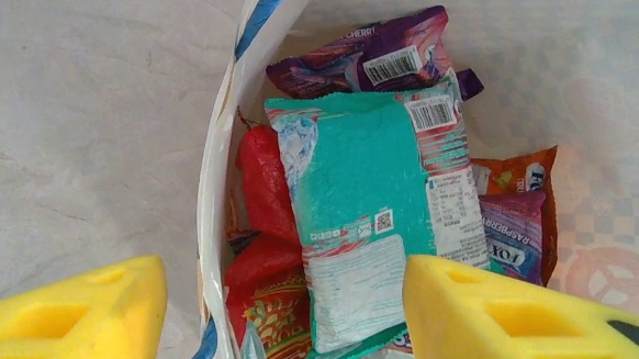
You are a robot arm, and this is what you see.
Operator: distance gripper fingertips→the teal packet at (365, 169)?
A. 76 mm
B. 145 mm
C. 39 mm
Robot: B
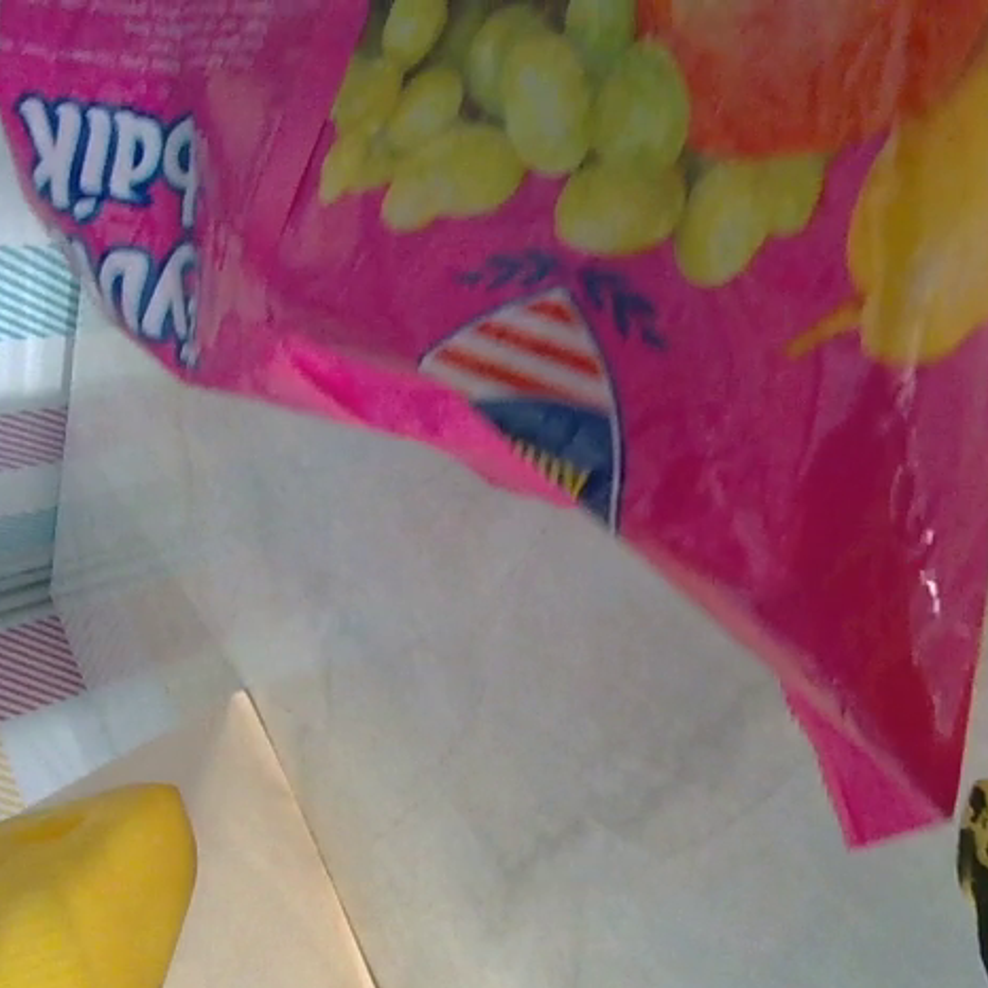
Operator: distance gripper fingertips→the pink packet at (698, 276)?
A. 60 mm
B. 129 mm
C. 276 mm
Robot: A
